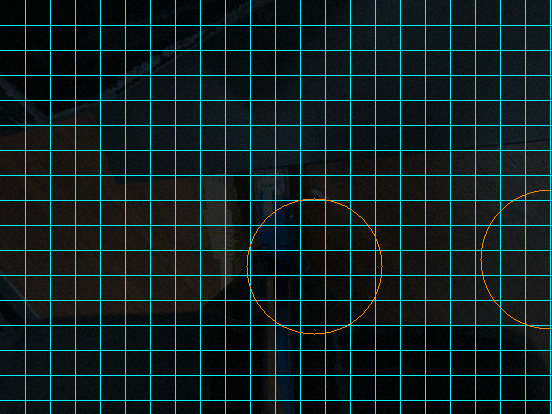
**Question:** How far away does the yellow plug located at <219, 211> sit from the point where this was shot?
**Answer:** 13.3 cm.

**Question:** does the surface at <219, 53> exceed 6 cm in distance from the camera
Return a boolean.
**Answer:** True

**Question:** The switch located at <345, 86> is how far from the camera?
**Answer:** 9.6 cm.

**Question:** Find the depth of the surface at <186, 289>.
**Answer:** 18.2 cm.

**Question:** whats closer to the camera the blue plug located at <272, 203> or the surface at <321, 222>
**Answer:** The blue plug located at <272, 203>.

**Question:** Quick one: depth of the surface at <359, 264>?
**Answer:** 14.2 cm.

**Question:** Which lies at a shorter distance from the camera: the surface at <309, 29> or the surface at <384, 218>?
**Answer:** The surface at <309, 29>.

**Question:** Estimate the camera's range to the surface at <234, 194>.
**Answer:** 13.7 cm.

